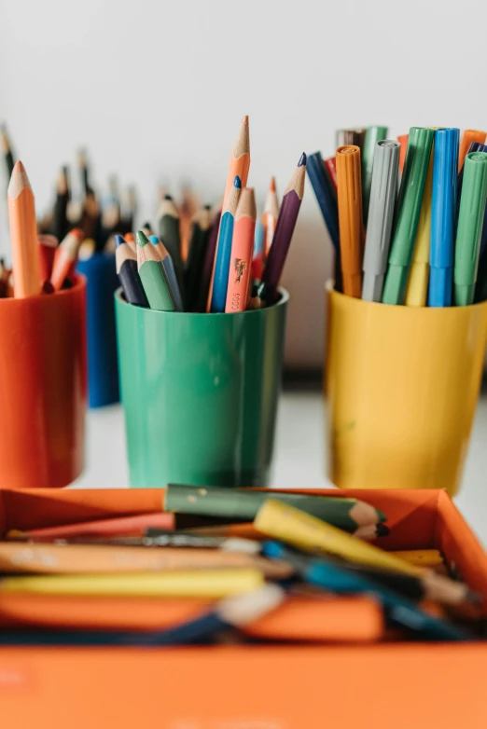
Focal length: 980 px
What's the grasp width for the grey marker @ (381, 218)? Roughly 0.4 in.
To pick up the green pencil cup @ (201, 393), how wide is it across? Roughly 3.0 in.
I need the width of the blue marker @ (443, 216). Roughly 0.4 in.
